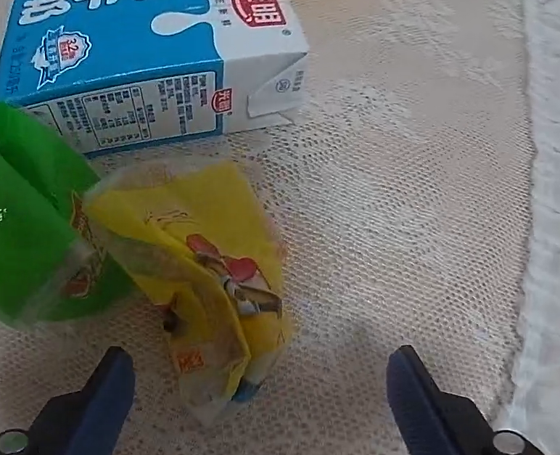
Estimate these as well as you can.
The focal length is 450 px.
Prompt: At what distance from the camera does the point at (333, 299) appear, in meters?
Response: 0.143 meters

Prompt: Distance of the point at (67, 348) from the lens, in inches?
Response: 4.9 inches

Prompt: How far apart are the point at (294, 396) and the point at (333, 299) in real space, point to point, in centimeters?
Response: 3.4 centimeters

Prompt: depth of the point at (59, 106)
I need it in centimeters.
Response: 12.2 centimeters

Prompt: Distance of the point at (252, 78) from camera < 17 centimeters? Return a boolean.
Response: True

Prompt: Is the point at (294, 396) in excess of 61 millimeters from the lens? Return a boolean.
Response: True

